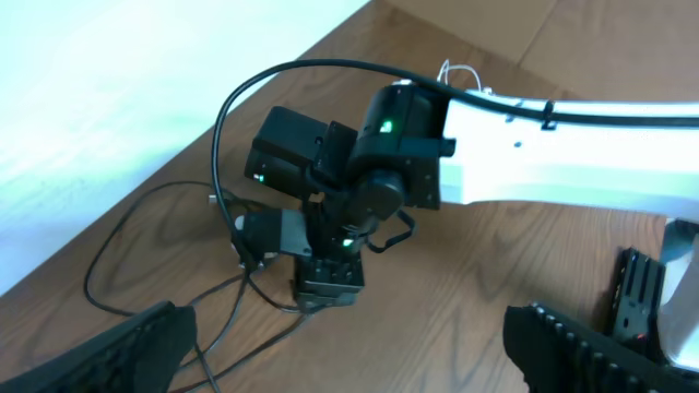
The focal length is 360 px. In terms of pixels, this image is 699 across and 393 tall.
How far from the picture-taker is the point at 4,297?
479 mm

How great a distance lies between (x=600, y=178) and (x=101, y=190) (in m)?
0.610

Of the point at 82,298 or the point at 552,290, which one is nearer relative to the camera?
the point at 82,298

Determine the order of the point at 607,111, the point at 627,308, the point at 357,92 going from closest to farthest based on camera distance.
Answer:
the point at 607,111, the point at 627,308, the point at 357,92

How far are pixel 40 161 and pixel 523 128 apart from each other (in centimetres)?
52.7

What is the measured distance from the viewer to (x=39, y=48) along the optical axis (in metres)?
0.365

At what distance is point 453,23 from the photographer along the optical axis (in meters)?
0.875

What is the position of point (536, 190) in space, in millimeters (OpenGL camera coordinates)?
(118, 4, -226)

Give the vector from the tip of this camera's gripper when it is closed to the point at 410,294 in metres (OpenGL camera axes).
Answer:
(0.090, -0.115, -0.447)

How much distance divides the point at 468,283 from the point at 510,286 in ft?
0.231

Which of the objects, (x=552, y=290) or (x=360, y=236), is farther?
(x=552, y=290)

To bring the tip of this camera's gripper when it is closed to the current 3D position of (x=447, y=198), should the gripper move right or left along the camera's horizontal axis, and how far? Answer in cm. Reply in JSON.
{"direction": "right", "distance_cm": 6.6}

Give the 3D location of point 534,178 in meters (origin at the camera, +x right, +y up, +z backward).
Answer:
(0.113, 0.011, -0.219)

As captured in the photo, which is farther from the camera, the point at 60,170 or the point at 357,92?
the point at 357,92

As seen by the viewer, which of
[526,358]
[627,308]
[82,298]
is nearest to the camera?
[526,358]

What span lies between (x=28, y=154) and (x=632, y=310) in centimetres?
85.2

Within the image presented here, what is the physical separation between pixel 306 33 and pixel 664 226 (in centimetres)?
80.2

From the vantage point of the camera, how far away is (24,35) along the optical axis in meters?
0.349

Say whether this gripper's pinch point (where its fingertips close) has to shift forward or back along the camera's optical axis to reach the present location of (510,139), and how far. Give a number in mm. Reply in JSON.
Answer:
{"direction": "forward", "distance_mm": 121}

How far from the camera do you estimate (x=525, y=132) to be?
0.710ft

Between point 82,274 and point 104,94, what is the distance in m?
0.259

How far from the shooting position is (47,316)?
473 mm

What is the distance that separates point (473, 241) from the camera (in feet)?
1.963

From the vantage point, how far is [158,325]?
7.8 cm

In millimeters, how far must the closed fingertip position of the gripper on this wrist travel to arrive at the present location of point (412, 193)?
163

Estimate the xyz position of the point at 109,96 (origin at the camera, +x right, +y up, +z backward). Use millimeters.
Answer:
(-315, 130, -457)

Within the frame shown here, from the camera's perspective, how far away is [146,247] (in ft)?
1.754
